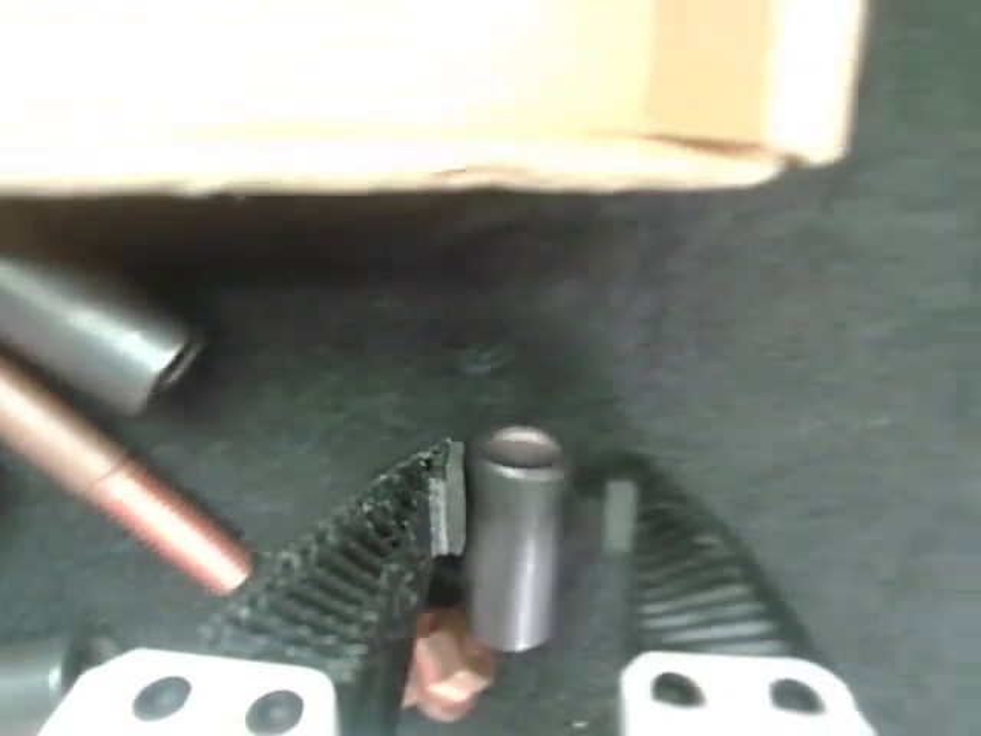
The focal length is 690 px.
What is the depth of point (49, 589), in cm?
13.6
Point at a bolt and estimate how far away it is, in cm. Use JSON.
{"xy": [124, 488], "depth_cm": 11.5}
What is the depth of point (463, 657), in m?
0.13
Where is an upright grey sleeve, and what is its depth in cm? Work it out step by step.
Location: (514, 537)
Endpoints: (468, 538), (559, 540)
Span in the image = sqrt((559 - 468)**2 + (540 - 538)**2) = 91 px
True span ~ 1.5 cm
Distance = focal length * true span / span in the image = 690 * 1.5 / 91 = 11.4 cm
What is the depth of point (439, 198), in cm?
10.7
